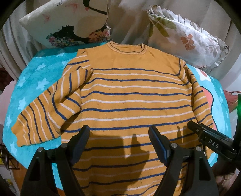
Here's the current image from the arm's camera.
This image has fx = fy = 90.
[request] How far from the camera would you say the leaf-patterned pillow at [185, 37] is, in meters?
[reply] 0.22 m
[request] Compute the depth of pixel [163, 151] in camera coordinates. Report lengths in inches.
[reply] 3 in
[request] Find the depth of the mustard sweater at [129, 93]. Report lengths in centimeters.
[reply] 22 cm
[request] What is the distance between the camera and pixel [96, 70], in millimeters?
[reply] 238 mm
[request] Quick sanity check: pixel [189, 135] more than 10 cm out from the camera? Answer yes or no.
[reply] Yes
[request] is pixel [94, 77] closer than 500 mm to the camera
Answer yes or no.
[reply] Yes
